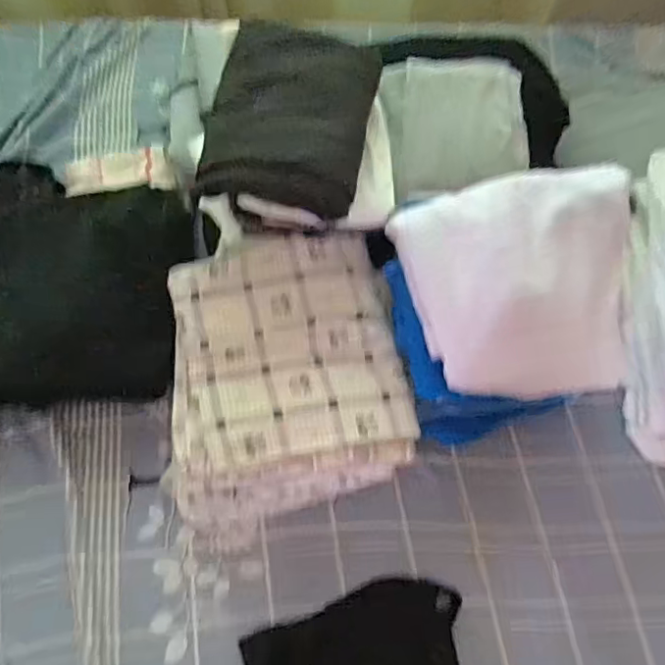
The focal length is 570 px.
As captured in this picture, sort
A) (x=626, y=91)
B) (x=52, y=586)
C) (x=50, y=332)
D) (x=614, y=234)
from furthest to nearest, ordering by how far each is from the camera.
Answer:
1. (x=626, y=91)
2. (x=50, y=332)
3. (x=52, y=586)
4. (x=614, y=234)

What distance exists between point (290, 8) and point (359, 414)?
123.7cm

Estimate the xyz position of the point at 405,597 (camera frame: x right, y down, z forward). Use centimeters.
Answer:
(8.3, 30.2, 65.4)

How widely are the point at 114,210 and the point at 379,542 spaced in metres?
0.565

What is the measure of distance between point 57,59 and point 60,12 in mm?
454

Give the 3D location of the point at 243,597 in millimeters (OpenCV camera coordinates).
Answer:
(-103, 308, 668)

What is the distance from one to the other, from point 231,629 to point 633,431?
0.571m

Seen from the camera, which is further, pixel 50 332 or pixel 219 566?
pixel 50 332

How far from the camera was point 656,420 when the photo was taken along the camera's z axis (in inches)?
29.51

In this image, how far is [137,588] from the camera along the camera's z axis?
67.6 centimetres

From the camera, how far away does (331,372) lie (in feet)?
2.158

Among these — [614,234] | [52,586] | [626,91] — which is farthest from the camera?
[626,91]

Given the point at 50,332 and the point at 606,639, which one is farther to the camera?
the point at 50,332

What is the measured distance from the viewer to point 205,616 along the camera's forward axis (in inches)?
26.03

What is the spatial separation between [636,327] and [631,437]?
15.1 cm

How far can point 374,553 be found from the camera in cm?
69.9

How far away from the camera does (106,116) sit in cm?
101.2

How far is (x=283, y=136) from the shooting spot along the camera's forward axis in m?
0.639

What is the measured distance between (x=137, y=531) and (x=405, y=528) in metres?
0.329

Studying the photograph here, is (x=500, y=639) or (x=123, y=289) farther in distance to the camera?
(x=123, y=289)

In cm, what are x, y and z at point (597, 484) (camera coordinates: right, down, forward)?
(34.7, 19.8, 75.2)

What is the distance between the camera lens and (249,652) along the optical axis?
62.0cm

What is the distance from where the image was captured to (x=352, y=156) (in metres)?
0.634
